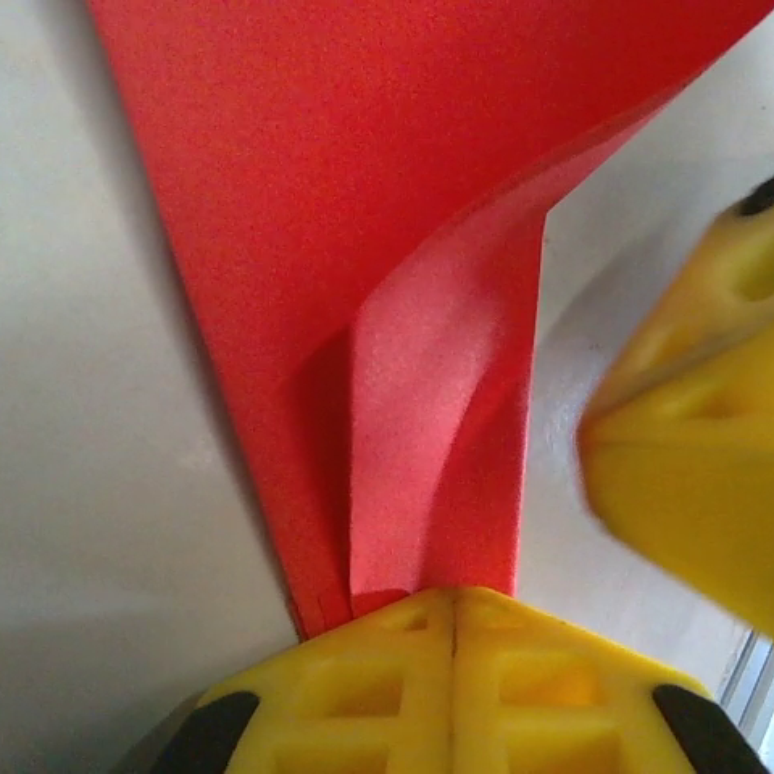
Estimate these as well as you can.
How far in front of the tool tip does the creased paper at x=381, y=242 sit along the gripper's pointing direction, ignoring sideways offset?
around 0.5 cm
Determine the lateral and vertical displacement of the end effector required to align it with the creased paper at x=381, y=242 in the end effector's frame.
0.9 cm left, then 5.5 cm up
